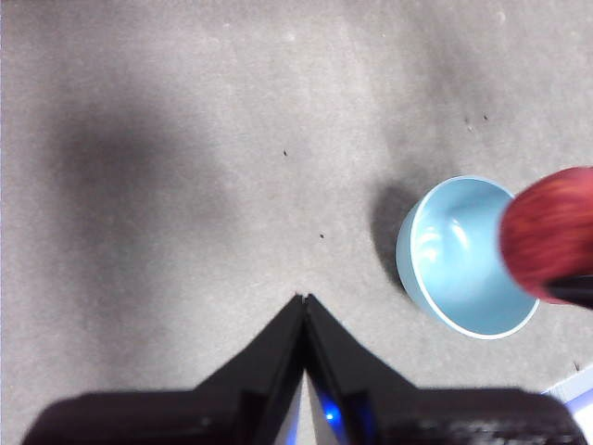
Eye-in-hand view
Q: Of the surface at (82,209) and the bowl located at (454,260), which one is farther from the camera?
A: The bowl located at (454,260).
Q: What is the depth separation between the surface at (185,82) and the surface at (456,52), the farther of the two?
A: Approximately 10.0 centimetres.
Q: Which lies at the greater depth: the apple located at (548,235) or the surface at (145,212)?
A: The surface at (145,212).
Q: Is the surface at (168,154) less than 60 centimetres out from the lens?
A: Yep.
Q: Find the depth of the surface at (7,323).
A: Approximately 25.5 centimetres.
